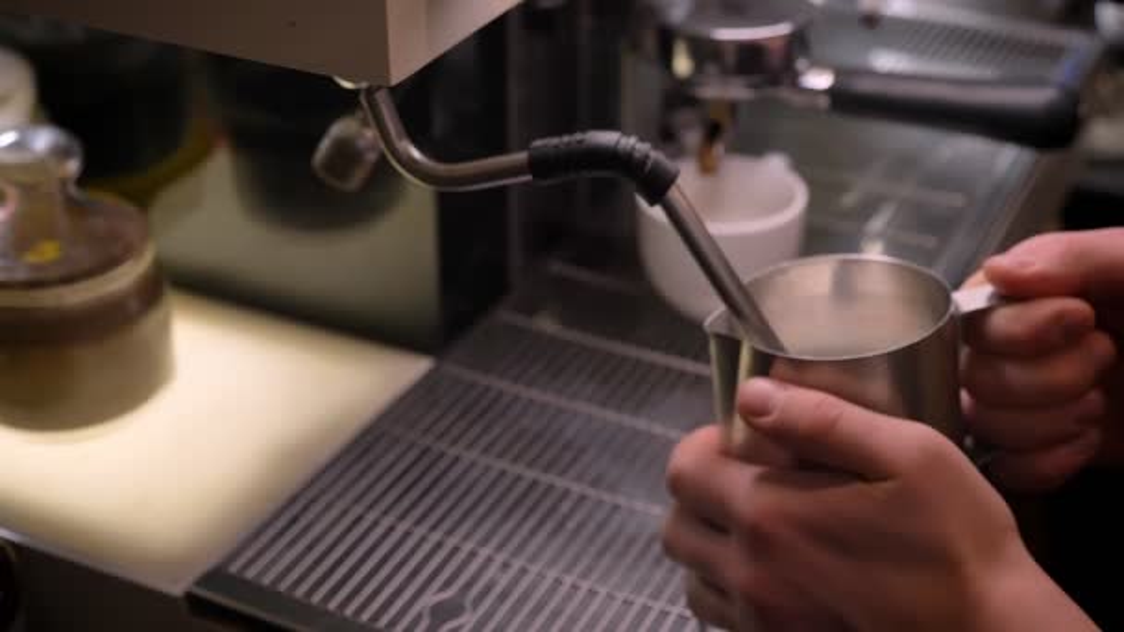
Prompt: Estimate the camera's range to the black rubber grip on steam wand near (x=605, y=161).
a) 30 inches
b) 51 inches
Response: a

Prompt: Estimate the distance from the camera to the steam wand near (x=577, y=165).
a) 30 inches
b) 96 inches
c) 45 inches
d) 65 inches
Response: a

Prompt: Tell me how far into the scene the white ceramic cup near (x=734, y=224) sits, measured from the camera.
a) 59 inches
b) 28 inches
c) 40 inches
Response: c

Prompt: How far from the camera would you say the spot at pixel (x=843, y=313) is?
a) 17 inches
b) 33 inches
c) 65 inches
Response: b

